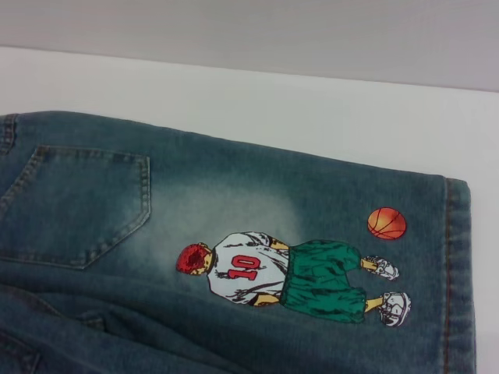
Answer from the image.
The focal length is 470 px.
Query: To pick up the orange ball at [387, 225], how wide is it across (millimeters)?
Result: 26 mm
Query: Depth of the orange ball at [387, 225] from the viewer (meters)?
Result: 0.348 m
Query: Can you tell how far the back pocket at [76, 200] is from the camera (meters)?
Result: 0.399 m
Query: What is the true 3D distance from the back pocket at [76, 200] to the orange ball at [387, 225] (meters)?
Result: 0.252 m
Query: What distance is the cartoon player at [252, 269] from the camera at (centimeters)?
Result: 34.2 cm
